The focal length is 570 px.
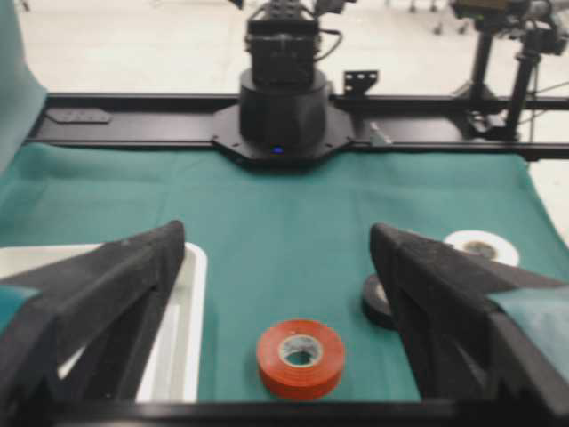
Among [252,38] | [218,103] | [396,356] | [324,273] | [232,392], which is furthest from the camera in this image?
[218,103]

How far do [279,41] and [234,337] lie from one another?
412 mm

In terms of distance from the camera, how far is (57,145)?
820 millimetres

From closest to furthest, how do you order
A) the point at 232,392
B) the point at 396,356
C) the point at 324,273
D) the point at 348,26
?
the point at 232,392, the point at 396,356, the point at 324,273, the point at 348,26

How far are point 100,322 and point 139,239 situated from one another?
0.038 metres

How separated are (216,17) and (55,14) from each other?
1.232m

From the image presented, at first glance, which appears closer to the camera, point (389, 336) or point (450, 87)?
point (389, 336)

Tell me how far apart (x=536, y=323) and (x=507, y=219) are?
25.11 inches

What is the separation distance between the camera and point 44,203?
0.700m

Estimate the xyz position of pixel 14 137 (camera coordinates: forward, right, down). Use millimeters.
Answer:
(781, -363, -99)

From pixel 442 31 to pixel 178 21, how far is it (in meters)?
1.904

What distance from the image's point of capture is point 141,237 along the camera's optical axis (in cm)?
14.0

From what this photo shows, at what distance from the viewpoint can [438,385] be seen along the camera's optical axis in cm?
12.5

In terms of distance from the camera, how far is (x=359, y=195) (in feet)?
2.366

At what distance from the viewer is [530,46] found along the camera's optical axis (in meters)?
0.784

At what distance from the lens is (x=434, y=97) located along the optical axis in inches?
37.34

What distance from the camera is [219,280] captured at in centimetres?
58.4

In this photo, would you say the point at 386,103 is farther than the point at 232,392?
Yes

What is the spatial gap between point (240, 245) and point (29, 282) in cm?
52.9

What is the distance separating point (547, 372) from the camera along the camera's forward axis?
89 millimetres

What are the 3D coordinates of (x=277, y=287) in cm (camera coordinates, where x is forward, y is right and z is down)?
(57.6, 0.2, 8.0)

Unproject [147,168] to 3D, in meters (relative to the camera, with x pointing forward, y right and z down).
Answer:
(0.768, -0.175, -0.055)
